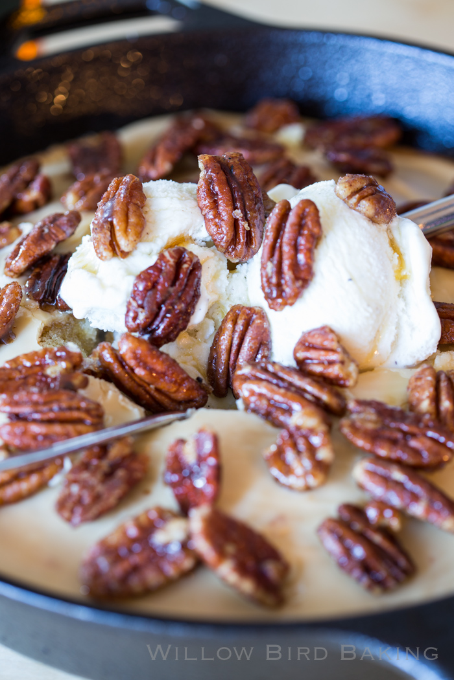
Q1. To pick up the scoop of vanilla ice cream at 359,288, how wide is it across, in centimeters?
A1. It measures about 5.2 centimeters.

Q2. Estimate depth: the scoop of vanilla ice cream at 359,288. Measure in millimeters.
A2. I'd say 237 millimeters.

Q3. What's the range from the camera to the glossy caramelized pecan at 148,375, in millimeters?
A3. Close to 235 millimeters.

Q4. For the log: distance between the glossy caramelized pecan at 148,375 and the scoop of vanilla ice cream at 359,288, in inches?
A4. Straight line: 2.3 inches.

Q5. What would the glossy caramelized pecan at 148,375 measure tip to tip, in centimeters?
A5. 3.1 centimeters.

